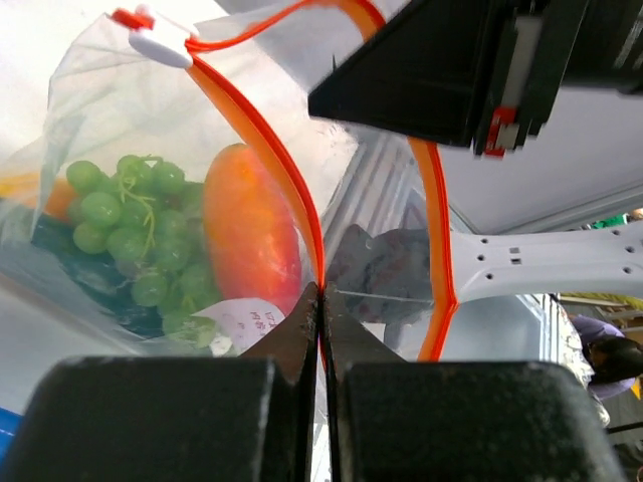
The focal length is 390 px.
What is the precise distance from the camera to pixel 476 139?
15.1 centimetres

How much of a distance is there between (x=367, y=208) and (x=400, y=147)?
0.172 meters

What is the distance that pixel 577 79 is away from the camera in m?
0.143

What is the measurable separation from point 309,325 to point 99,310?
0.864 feet

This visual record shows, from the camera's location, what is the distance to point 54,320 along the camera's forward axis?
28.9cm

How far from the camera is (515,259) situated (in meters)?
0.341

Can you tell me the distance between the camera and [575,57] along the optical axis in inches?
5.49

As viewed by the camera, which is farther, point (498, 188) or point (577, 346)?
point (577, 346)

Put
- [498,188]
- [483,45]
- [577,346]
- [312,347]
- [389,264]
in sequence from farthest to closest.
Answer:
[577,346]
[498,188]
[389,264]
[483,45]
[312,347]

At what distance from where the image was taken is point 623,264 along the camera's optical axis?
31.5 centimetres

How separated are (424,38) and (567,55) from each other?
0.161 ft

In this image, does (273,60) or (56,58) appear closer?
(56,58)

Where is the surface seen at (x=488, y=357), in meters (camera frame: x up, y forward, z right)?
(-0.203, 0.647, 0.281)

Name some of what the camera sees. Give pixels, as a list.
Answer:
- zipper (263, 142)
- white slider (159, 48)
- red-orange toy fruit (251, 236)

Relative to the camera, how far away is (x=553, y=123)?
542 millimetres

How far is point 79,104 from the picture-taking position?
33.5cm

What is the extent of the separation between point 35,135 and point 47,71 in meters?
0.070

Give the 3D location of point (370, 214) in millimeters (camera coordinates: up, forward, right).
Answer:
(33, 566, 71)
